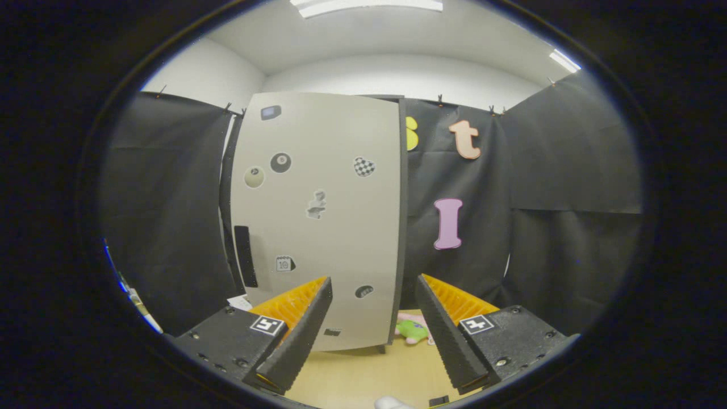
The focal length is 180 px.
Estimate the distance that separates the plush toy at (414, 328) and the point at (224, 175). 1.388 metres
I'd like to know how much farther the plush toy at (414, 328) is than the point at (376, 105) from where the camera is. 0.174 metres
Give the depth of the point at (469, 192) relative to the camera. 0.915 metres
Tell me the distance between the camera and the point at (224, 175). 0.869 metres
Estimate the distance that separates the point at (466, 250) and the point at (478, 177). 0.487 metres
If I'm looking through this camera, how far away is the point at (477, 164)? 0.903 metres
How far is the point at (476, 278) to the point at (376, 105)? 1.140 metres
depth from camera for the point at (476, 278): 0.896 metres
